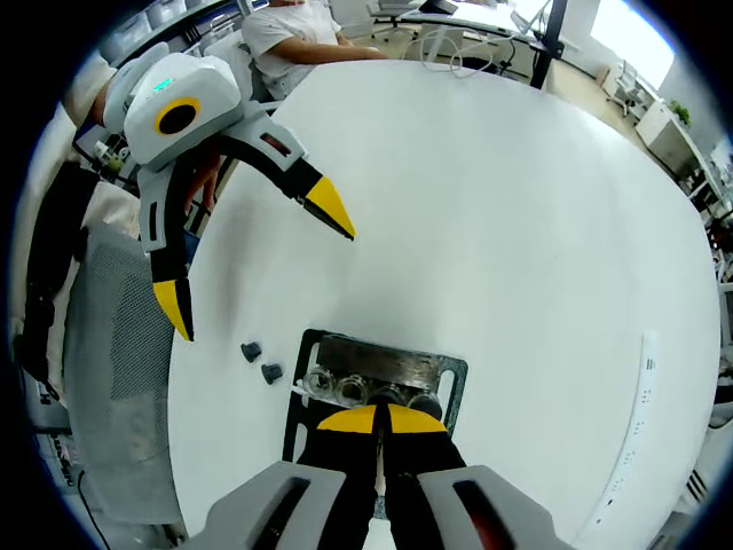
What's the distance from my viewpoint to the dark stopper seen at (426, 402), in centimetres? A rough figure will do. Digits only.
13

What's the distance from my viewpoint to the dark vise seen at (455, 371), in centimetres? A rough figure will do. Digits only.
18

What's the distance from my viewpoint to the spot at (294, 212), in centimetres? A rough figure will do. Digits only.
24

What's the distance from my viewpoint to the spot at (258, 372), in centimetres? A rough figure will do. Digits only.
20

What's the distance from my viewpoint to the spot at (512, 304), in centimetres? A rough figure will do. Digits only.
19

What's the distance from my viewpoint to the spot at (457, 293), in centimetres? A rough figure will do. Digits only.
20

